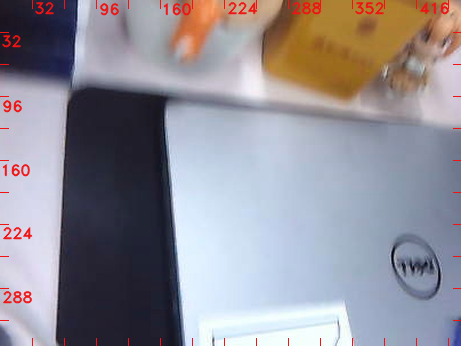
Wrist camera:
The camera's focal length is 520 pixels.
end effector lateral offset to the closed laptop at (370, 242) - 6.2 centimetres to the right.
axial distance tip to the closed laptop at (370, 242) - 19.5 centimetres.
